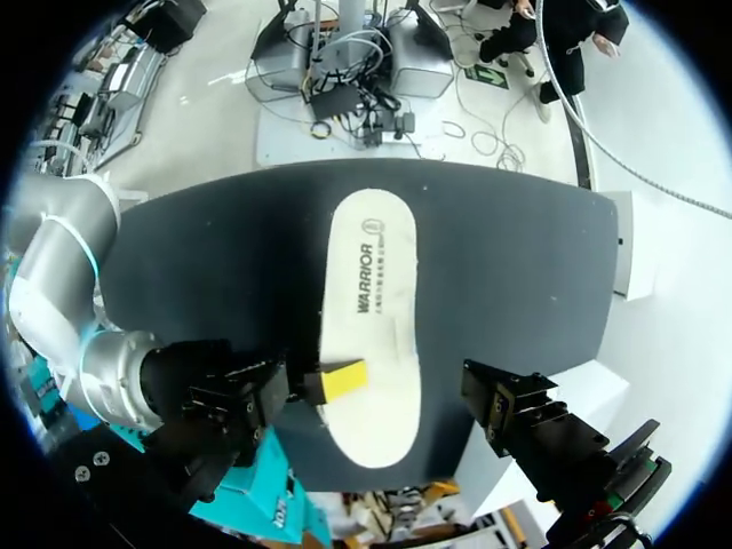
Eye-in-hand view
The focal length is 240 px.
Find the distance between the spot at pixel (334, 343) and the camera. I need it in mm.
173 millimetres
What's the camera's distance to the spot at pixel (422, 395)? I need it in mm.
359 millimetres
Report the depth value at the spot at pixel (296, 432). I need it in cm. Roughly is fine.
36 centimetres
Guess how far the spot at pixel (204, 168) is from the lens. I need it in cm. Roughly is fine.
86 centimetres
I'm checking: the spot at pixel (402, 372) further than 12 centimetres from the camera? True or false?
true
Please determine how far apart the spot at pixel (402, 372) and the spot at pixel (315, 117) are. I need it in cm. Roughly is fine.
100 centimetres
